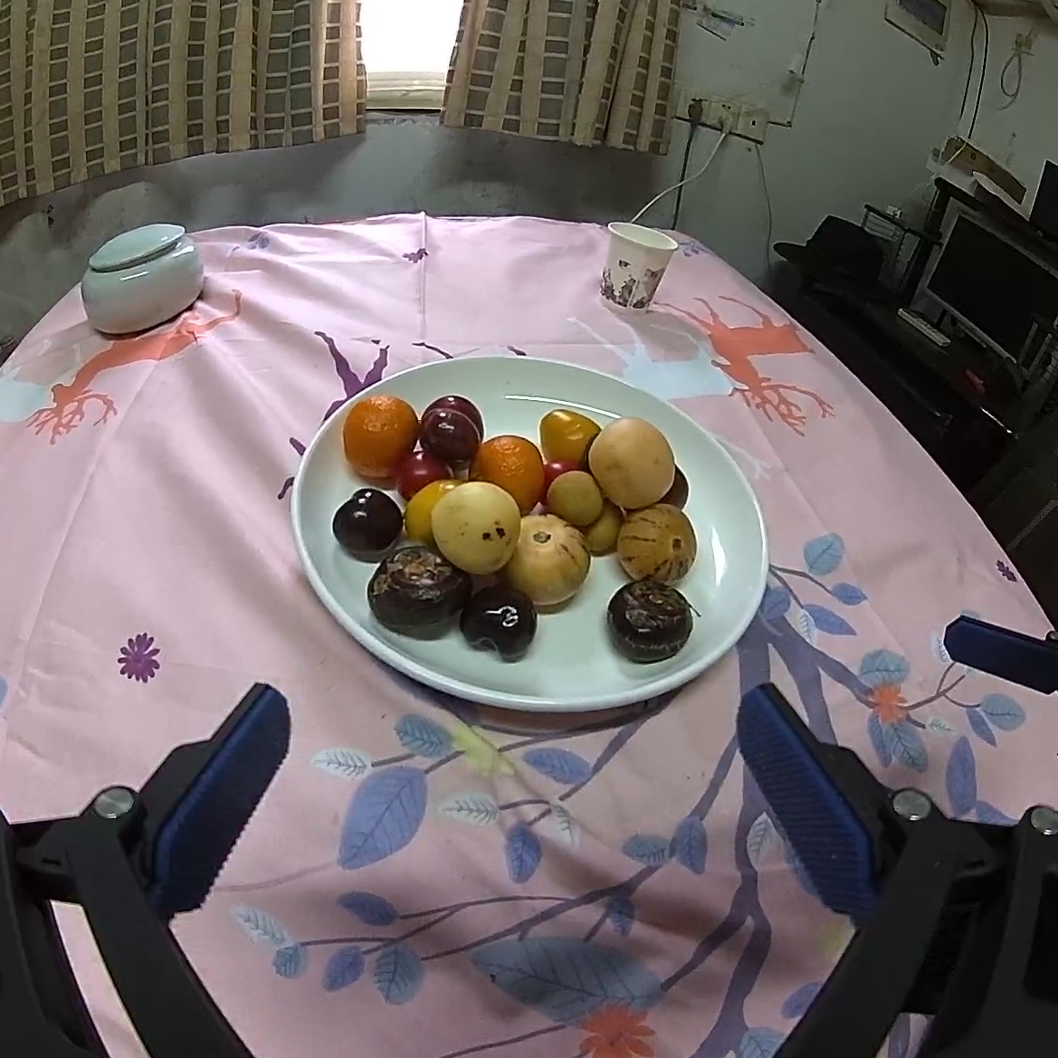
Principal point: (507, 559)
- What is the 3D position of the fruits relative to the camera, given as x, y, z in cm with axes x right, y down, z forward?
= [0.0, -0.4, 24.0]
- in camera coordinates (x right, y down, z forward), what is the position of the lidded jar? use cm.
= [-35.3, -24.0, 40.6]
